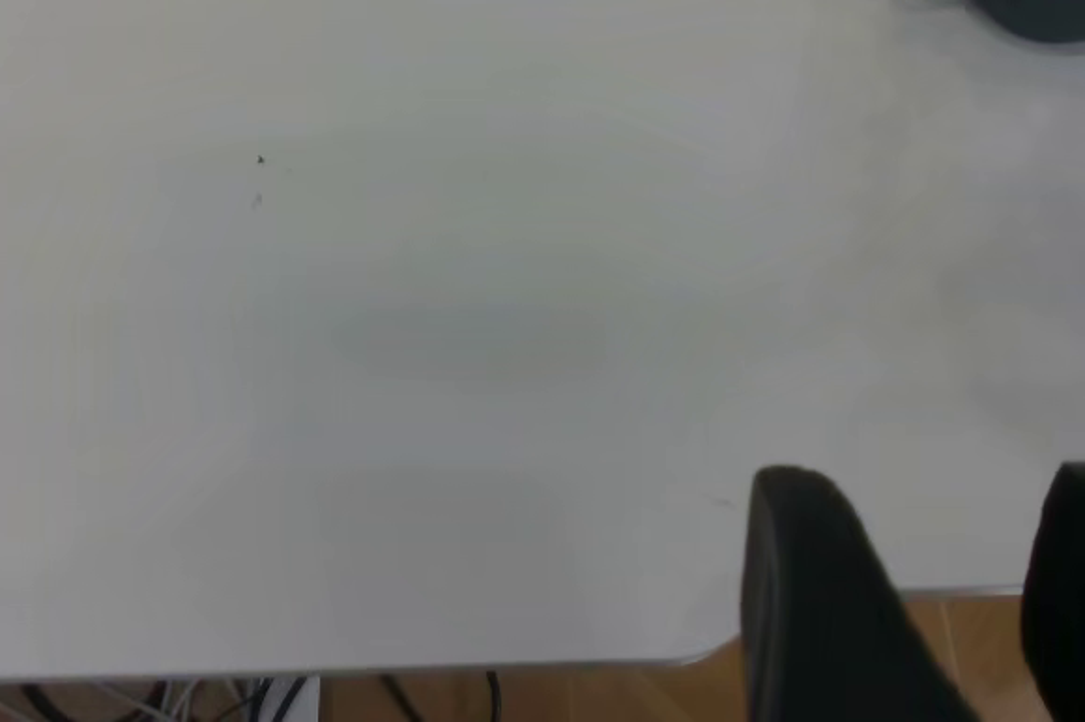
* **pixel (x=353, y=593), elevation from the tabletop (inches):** 0.0
